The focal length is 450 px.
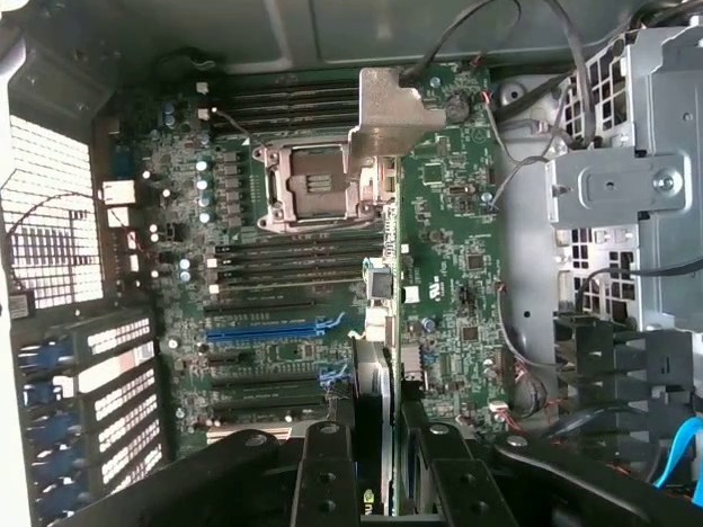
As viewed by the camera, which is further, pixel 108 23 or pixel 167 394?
pixel 167 394

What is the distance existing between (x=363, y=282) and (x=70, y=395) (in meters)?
0.212

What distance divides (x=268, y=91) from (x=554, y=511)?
342 millimetres

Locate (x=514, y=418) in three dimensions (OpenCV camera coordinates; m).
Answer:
(0.133, 0.127, 0.360)

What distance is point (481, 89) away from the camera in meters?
0.357

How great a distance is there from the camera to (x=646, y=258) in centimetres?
28.6

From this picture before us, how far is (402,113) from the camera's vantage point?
119 mm

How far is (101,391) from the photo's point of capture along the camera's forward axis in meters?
0.277

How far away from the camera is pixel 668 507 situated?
0.249ft

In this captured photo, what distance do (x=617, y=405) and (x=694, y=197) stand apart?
0.144 m

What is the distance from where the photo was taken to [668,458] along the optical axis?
27.8 centimetres

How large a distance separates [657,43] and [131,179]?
1.264ft

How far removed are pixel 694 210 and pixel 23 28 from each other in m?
0.402

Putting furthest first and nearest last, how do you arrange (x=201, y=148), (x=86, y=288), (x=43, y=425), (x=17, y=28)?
(x=201, y=148) → (x=86, y=288) → (x=43, y=425) → (x=17, y=28)

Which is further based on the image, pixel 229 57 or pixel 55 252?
pixel 229 57

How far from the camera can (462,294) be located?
1.158ft

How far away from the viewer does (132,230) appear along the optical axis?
13.51 inches

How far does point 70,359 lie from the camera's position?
0.836 ft

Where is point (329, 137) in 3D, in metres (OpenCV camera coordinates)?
(-0.018, -0.100, 0.356)

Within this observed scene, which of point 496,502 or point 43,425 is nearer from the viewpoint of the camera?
point 496,502

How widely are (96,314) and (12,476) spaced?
0.371ft

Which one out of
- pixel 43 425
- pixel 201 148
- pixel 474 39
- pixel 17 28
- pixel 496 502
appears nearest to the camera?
pixel 496 502

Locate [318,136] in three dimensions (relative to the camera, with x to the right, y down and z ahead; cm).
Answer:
(-2.7, -10.1, 35.6)
